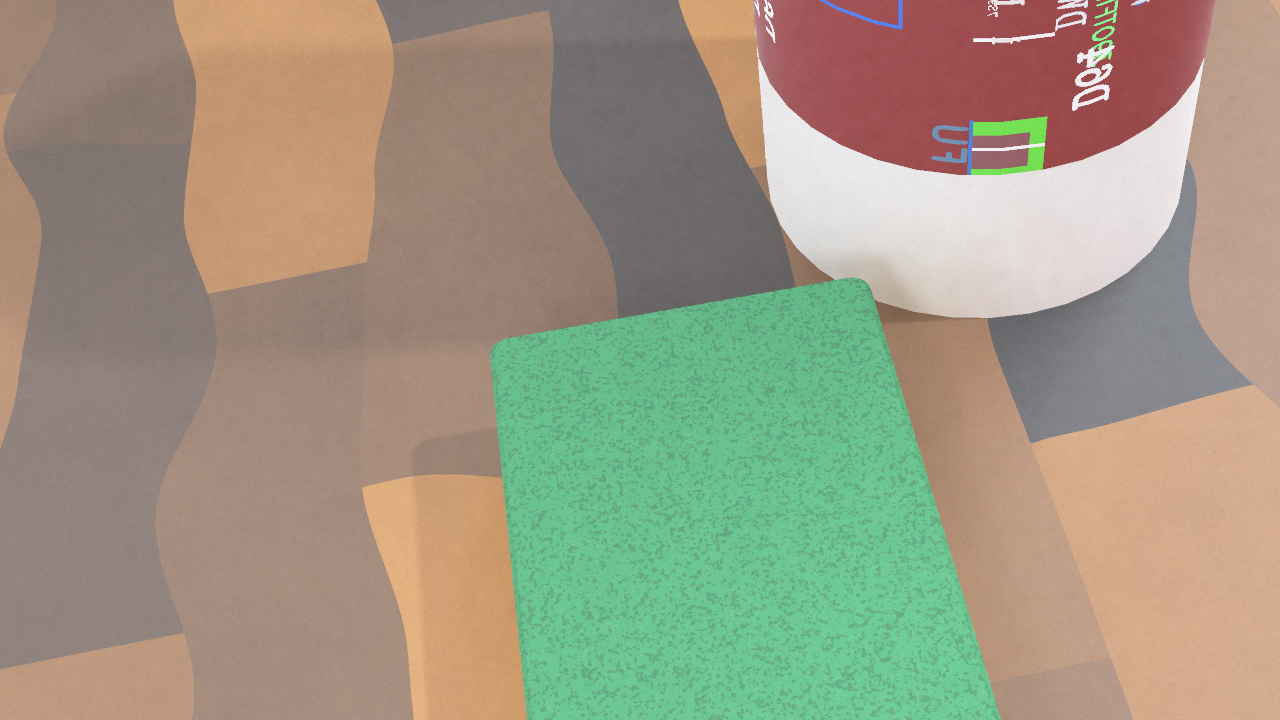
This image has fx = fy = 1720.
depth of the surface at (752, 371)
12.0in

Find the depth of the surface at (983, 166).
12.3in

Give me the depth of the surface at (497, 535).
12.8in

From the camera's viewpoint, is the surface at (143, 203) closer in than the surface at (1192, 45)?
nope

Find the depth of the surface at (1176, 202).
14.0in

